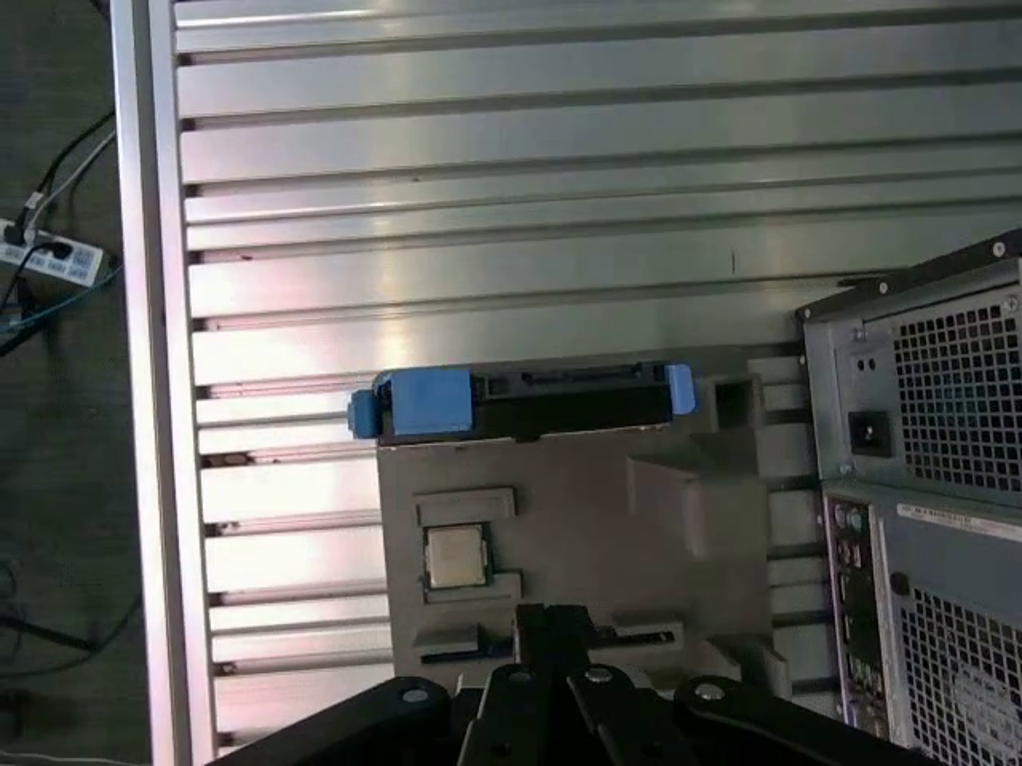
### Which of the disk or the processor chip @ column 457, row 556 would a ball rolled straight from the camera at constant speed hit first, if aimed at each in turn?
the disk

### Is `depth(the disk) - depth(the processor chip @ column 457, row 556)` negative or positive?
negative

